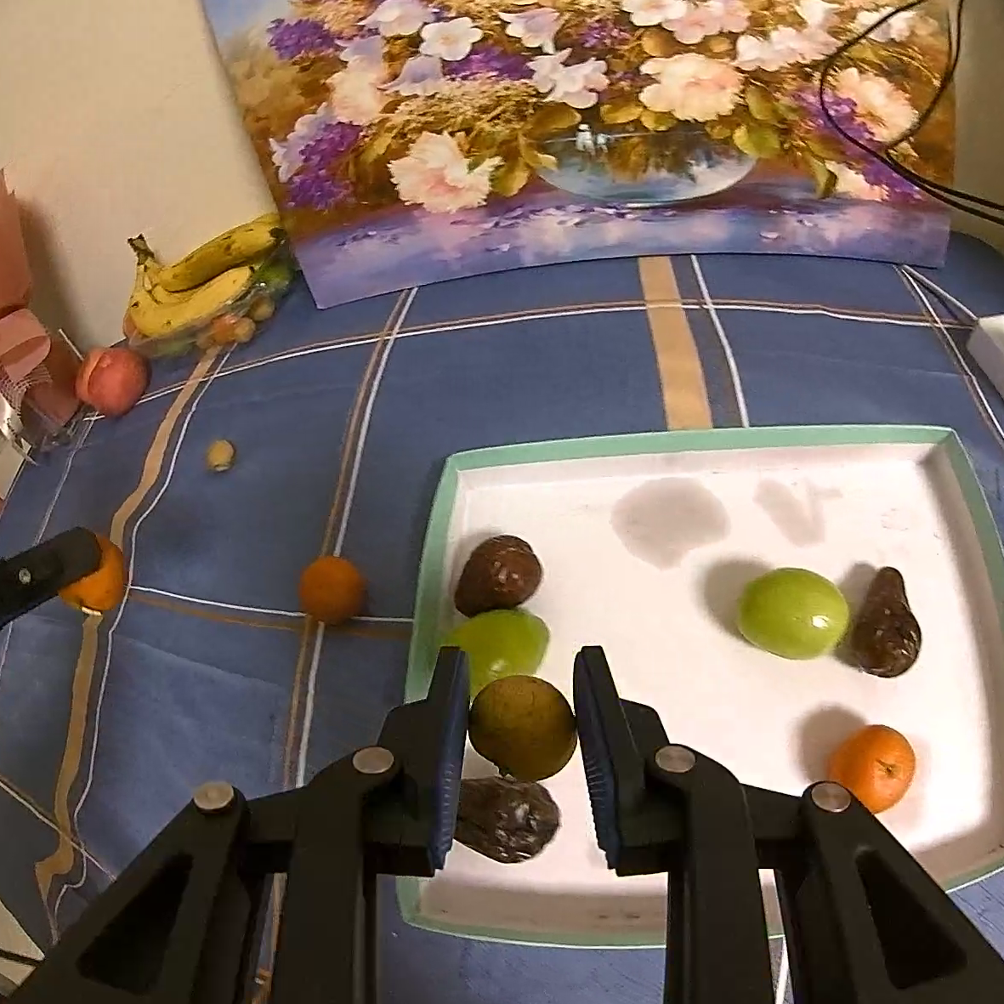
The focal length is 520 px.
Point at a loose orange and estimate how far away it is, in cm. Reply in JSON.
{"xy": [331, 588], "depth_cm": 25.5}
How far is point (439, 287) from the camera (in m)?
0.405
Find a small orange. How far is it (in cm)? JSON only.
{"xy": [871, 767], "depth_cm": 15.3}
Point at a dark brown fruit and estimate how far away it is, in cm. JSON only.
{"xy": [499, 575], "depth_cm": 23.4}
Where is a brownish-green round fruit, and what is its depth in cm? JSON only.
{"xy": [523, 728], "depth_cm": 10.7}
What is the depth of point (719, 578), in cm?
23.7
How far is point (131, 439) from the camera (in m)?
0.421
